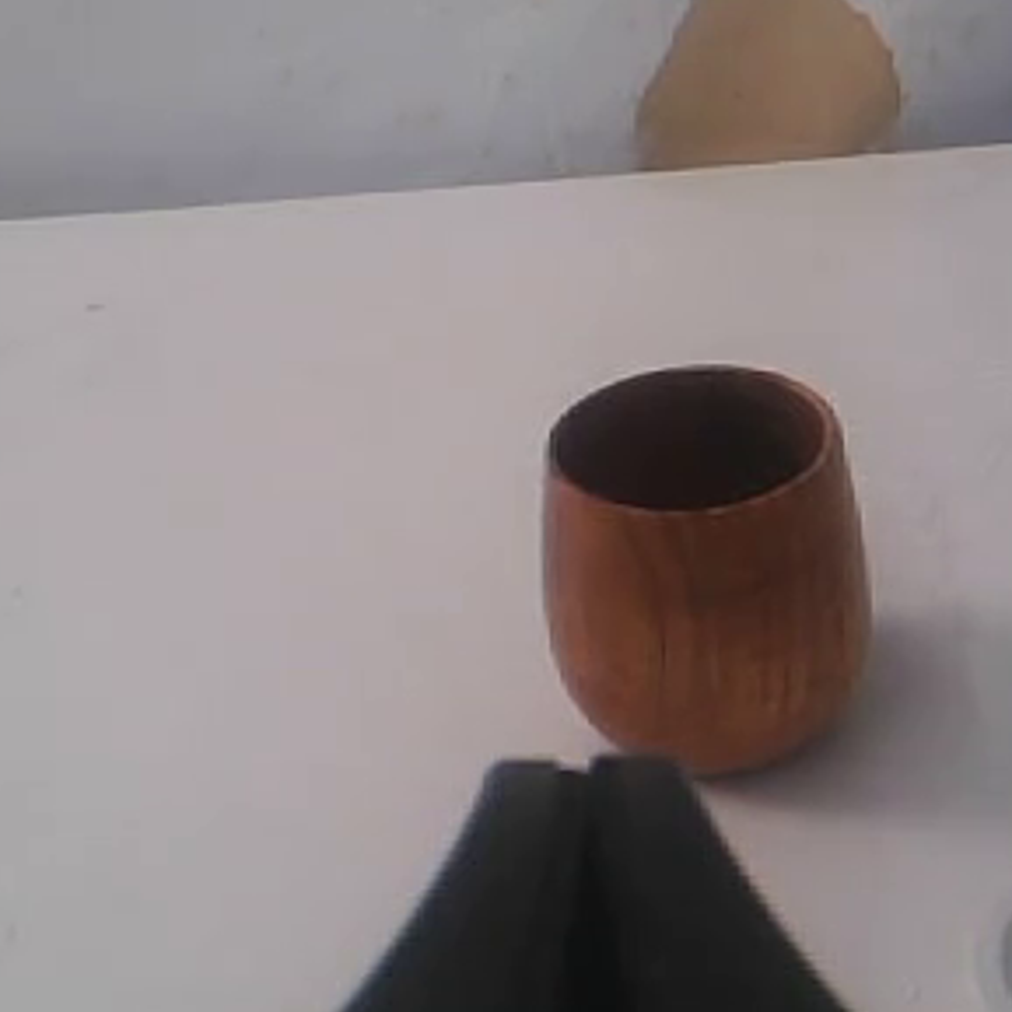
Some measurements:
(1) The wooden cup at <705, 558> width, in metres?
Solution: Roughly 0.072 metres.
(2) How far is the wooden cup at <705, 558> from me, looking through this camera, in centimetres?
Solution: Roughly 35.9 centimetres.
